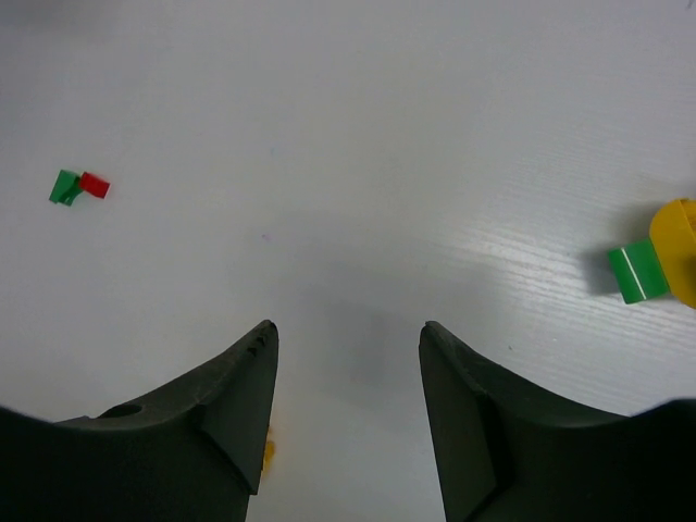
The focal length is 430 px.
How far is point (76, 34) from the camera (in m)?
0.399
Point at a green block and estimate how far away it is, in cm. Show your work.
Pixel: (636, 266)
Opposite edges: (629, 245), (648, 298)
Span in pixels = √((648 - 629)² + (298 - 245)²) = 56 px
Real span ≈ 3.1 cm
Distance from the camera = focal length · real span / span in pixels = 430 · 3.1 / 56 = 23.8 cm
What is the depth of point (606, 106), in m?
0.273
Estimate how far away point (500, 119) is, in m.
0.291
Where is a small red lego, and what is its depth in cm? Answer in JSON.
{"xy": [92, 184], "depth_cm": 38.2}
